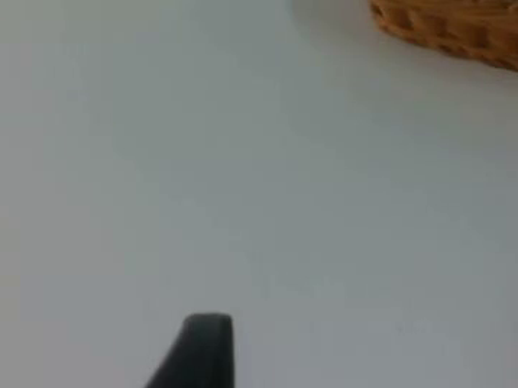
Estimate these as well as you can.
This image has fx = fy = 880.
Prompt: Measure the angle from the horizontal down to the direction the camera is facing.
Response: 55°

